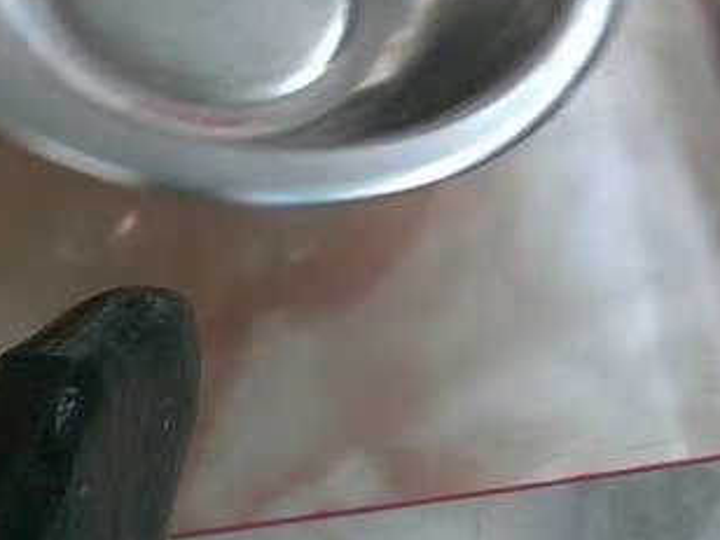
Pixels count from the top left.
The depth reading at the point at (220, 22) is 17.1 cm.
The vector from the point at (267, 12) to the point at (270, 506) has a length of 8.8 cm.
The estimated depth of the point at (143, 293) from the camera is 9.9 cm.
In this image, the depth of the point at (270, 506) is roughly 14.9 cm.
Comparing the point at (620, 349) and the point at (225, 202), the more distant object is the point at (620, 349).
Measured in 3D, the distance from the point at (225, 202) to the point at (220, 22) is 6.0 cm.
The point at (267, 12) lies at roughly 17.4 cm from the camera.
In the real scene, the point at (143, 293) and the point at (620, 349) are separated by 10.6 cm, point to point.
